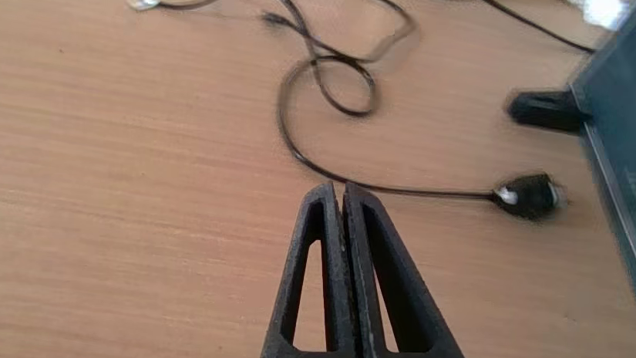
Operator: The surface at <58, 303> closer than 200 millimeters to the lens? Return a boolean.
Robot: False
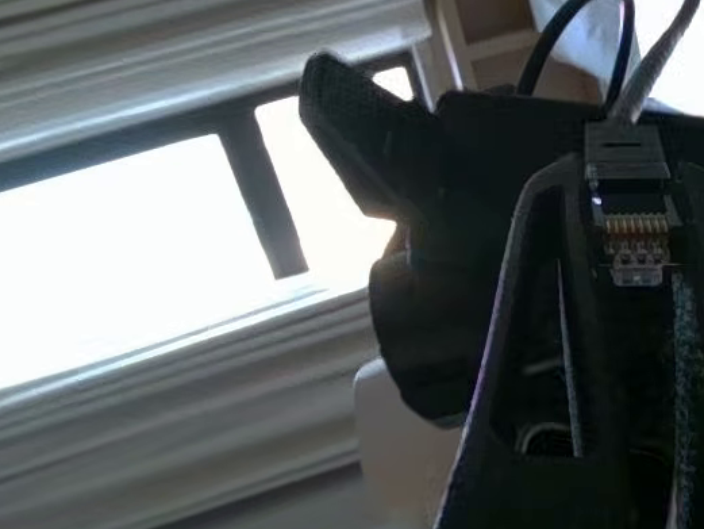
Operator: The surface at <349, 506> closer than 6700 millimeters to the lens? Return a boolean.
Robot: True
